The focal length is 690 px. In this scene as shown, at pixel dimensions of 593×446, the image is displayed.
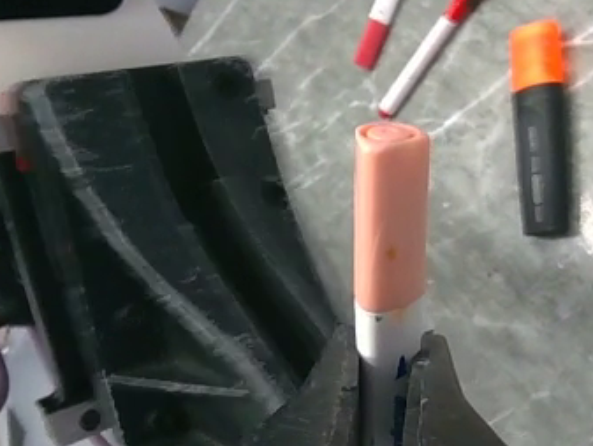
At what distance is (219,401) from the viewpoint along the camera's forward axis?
170mm

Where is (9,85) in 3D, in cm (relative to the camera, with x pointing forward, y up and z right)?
(18.9, 3.4, -7.1)

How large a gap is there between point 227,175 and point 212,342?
45 millimetres

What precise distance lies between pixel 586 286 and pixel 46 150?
24.0cm

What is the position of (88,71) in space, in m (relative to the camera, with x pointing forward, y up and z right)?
(0.199, 0.040, -0.054)

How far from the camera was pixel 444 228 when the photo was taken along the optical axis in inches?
15.13

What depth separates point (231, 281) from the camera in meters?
0.171

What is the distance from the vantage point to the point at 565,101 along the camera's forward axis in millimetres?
331

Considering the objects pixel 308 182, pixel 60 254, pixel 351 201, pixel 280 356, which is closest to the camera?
pixel 280 356

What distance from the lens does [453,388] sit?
105 millimetres

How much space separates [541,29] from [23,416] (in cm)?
73.6

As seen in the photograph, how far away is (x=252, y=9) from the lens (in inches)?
22.62

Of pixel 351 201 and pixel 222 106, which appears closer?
pixel 222 106

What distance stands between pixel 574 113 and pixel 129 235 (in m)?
0.243

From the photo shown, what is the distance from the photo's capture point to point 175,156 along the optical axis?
181mm

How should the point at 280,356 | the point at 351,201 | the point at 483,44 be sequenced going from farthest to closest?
the point at 351,201 > the point at 483,44 > the point at 280,356

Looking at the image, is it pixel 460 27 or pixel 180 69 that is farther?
pixel 460 27

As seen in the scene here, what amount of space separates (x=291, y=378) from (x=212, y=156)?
6.2cm

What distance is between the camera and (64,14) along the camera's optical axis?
20.0 cm

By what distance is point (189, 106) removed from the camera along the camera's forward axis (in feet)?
0.615

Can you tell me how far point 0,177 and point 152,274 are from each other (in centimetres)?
5.2

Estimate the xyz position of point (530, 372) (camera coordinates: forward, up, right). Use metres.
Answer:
(0.327, -0.074, 0.115)

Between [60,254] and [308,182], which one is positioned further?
[308,182]
